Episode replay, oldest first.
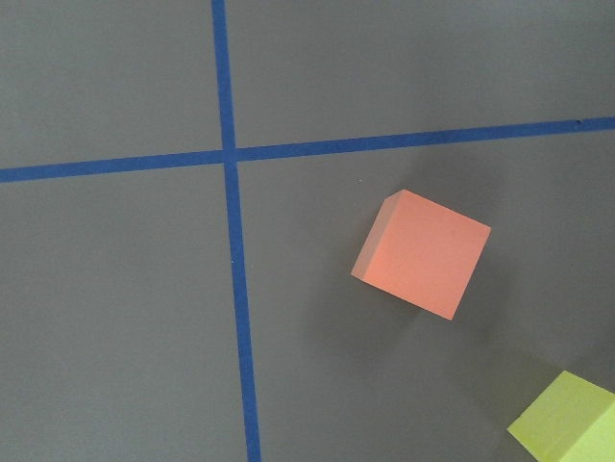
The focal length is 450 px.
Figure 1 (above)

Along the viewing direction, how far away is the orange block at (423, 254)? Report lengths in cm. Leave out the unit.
27.1
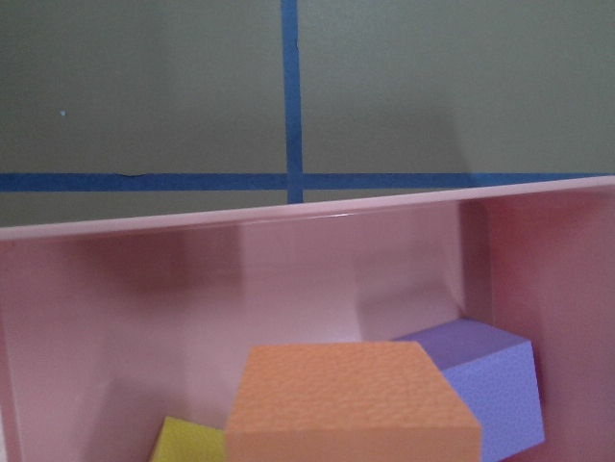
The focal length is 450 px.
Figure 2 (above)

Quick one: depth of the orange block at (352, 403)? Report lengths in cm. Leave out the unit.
9.3
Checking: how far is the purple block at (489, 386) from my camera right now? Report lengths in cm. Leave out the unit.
24.4
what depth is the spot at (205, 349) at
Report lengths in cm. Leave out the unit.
26.5
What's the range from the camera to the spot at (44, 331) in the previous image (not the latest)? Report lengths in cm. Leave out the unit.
32.8
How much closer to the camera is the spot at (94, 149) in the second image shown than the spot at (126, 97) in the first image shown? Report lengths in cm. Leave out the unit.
8.6
